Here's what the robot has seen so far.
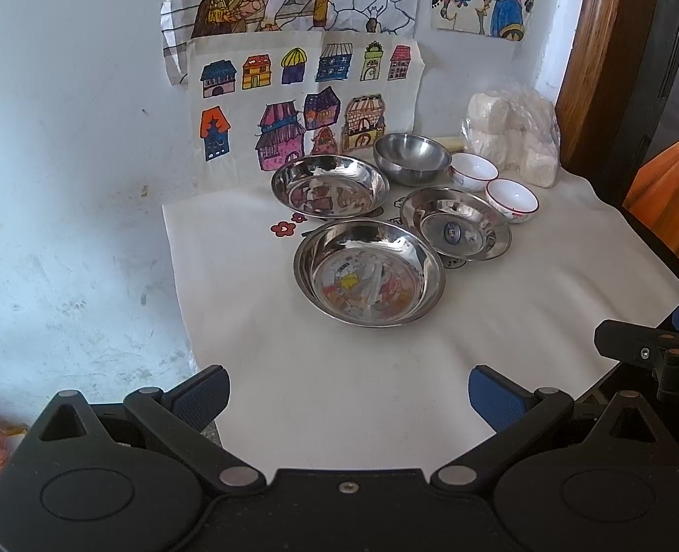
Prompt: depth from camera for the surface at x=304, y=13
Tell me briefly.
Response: Looks like 40.9 cm.

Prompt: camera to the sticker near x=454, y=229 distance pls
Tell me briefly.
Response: Approximately 50.4 cm.

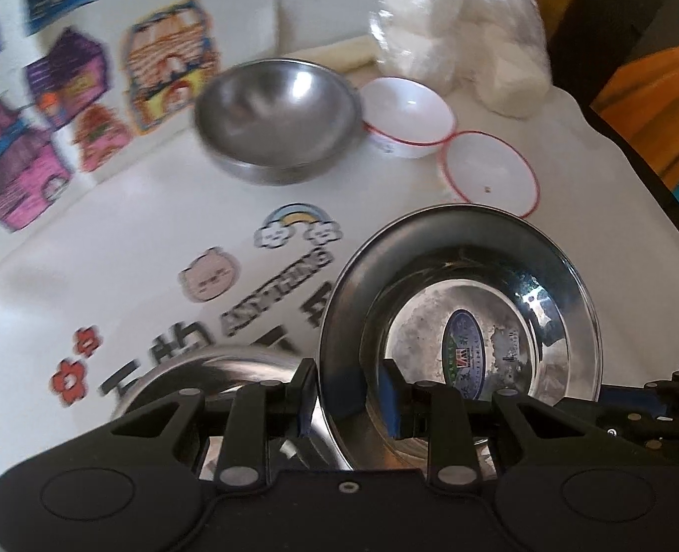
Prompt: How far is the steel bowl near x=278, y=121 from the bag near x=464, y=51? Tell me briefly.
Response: Estimated: 20.2 cm.

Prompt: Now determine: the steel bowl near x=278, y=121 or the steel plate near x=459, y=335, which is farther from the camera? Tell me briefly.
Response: Looks like the steel bowl.

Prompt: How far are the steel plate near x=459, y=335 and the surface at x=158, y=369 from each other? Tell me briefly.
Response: The distance is about 15.6 cm.

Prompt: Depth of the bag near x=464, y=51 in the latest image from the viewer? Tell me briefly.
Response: Around 30.5 cm.

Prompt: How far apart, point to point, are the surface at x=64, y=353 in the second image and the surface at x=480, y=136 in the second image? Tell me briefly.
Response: I'd say 36.2 cm.

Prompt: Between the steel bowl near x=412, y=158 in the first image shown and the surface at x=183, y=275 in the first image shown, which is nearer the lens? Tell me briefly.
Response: The surface at x=183, y=275 in the first image shown.

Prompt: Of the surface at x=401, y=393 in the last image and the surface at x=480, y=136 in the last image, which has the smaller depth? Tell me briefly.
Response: Going with the surface at x=401, y=393 in the last image.

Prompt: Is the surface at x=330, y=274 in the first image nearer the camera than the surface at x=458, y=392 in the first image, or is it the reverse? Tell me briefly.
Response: The surface at x=458, y=392 in the first image, it seems.

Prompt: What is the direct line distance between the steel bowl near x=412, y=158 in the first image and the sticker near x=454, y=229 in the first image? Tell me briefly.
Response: 15.5 cm or so.

